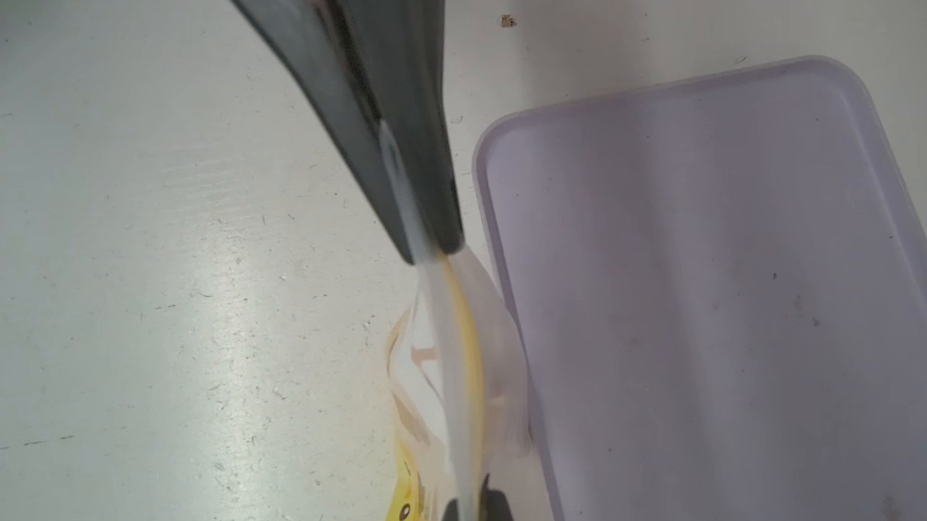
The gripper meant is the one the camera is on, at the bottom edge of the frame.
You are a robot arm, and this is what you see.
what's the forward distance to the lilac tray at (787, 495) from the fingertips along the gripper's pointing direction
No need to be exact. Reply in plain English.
I'd say 12 centimetres.
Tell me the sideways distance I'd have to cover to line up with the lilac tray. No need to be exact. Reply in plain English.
21 centimetres to the right to line up with the lilac tray.
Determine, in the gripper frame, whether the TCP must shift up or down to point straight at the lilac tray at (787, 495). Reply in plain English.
For pointing at the lilac tray at (787, 495), the required vertical shift in the end effector's frame is down.
